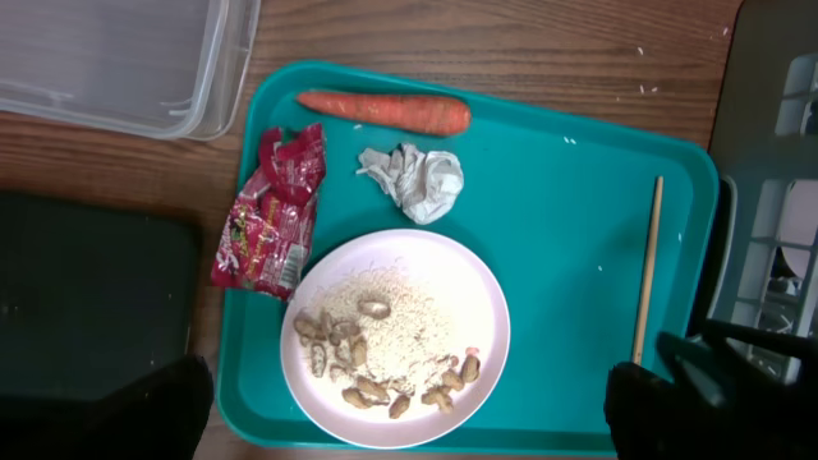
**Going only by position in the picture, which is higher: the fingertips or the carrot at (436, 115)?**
the carrot at (436, 115)

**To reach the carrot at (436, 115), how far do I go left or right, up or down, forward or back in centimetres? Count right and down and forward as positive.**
2.0, -1.4, 24.1

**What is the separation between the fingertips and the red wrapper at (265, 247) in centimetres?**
23.2

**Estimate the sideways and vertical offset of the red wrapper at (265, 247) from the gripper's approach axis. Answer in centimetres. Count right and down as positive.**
-10.5, 7.1

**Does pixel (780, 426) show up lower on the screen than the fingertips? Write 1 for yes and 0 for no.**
1

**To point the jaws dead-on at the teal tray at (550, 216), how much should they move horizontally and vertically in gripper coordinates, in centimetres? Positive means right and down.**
12.3, 7.7

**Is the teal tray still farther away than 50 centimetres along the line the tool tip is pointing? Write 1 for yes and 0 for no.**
0

